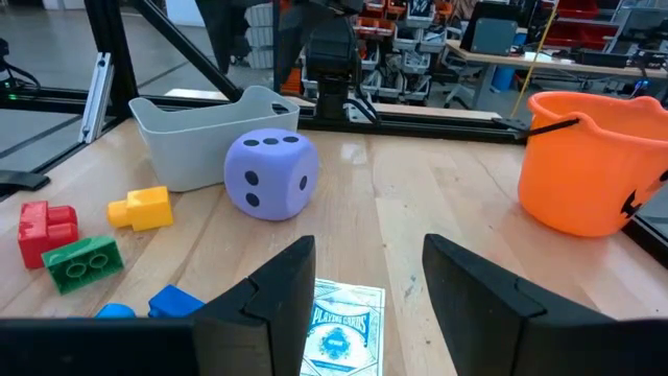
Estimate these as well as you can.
[request] Which direction, left or right, do you sweep the red block located at (x=47, y=225) to get it closer to the gripper, as the camera sees it?
A: right B: left
[reply] A: right
[request] Seen from the camera, in which direction would pushing the card located at (x=347, y=324) sideways never bring it nearer to the red block located at (x=47, y=225): left or right?
A: left B: right
[reply] B: right
[request] Scanning the image from left to right, is the card located at (x=347, y=324) passed before the green block located at (x=79, y=262)?
A: no B: yes
[reply] A: no
[request] For the orange bucket located at (x=595, y=167) to come early in a sideways sweep across the picture, which side should the sweep start on, left or right?
A: right B: left
[reply] A: right
[request] Taking min over x of the image's centre point and the orange bucket located at (x=595, y=167), which would be picked, the centre or the object?
A: the centre B: the object
[reply] A: the centre
